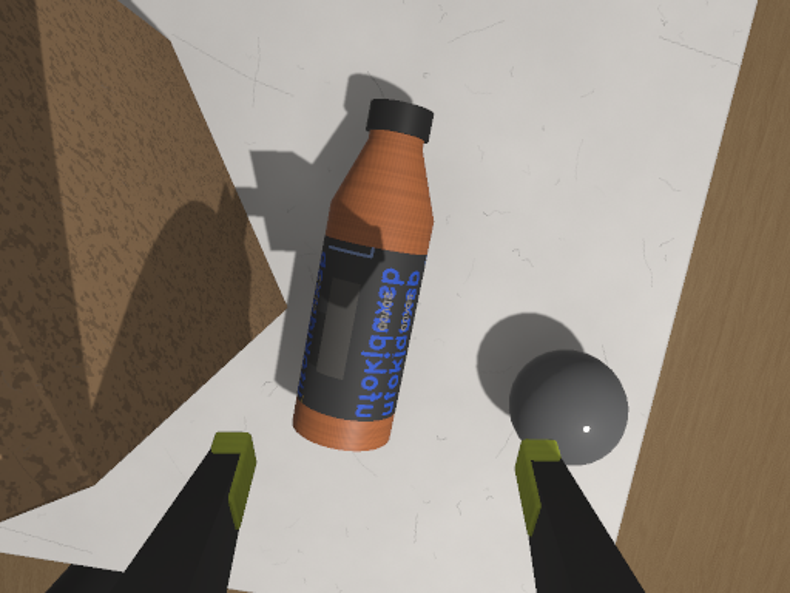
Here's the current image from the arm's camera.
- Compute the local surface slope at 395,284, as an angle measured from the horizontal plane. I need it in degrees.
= 30
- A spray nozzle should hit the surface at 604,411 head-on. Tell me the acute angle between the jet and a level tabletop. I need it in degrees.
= 66
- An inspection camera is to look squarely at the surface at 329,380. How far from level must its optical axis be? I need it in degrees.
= 68
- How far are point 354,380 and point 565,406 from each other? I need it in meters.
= 0.096
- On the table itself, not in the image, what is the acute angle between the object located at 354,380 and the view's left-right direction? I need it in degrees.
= 79
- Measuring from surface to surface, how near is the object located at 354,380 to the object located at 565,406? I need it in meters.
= 0.055
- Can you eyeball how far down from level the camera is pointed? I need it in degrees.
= 81
